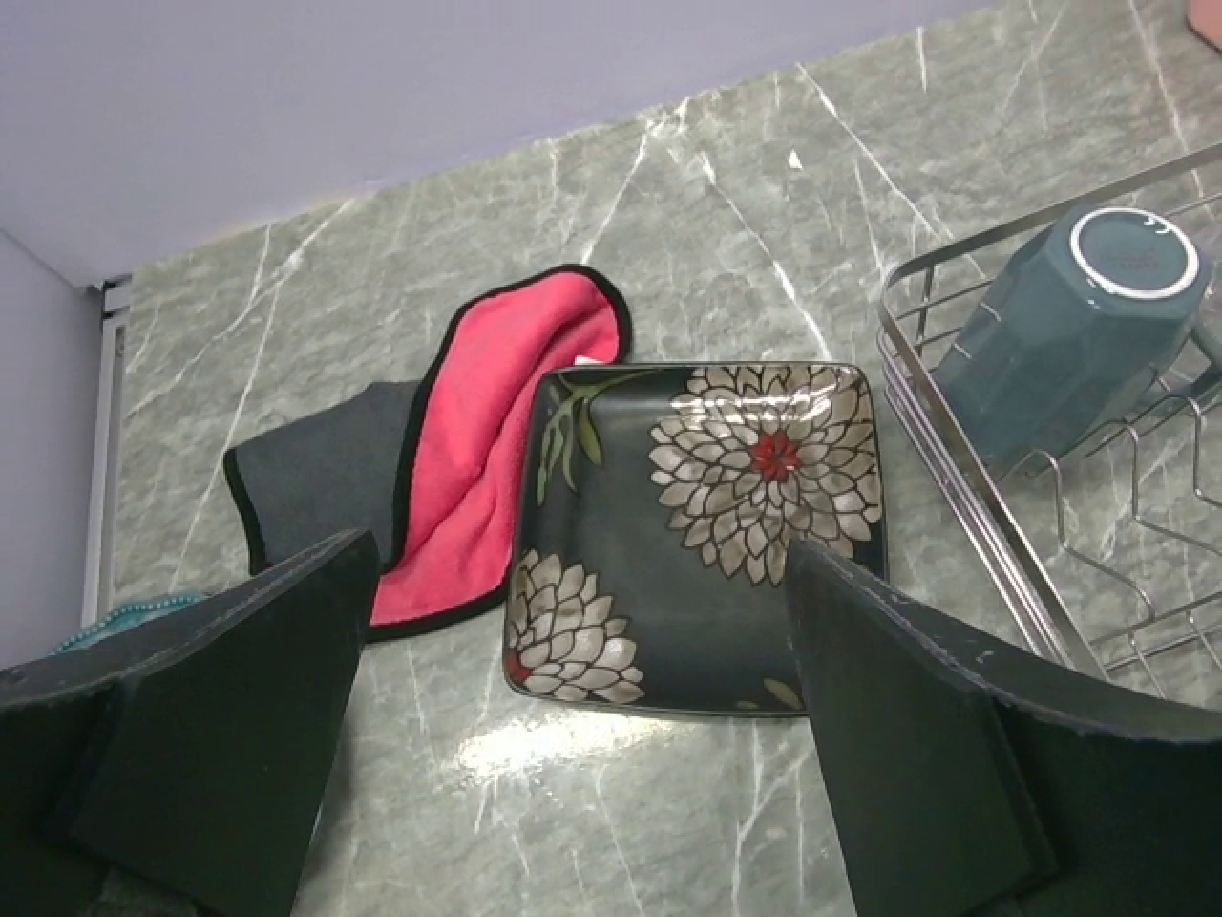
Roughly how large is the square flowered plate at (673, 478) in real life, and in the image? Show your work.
Real span ≈ 19.4 cm
Edges: (516, 538), (884, 538)
Apparent span = 884 - 516 = 368 px
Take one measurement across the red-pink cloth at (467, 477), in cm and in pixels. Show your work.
Real span ≈ 24.8 cm
Edges: (389, 635), (574, 266)
Apparent span = √((574 - 389)² + (635 - 266)²) = 413 px
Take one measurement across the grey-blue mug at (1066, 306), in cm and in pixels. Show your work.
Real span ≈ 8.7 cm
Edges: (1037, 236), (1113, 419)
Apparent span = √((1113 - 1037)² + (419 - 236)²) = 198 px
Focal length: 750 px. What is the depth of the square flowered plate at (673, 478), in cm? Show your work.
Depth = focal length × real span / apparent span = 750 × 19.4 / 368 = 39.5 cm
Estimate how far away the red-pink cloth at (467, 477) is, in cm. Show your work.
Depth = focal length × real span / apparent span = 750 × 24.8 / 413 = 45.0 cm
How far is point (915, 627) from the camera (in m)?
0.096
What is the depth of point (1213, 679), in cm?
35.3
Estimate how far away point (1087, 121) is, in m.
0.490
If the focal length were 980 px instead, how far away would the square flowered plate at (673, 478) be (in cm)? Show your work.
Depth = focal length × real span / apparent span = 980 × 19.4 / 368 = 51.7 cm
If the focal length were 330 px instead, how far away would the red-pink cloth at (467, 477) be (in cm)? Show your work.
Depth = focal length × real span / apparent span = 330 × 24.8 / 413 = 19.8 cm
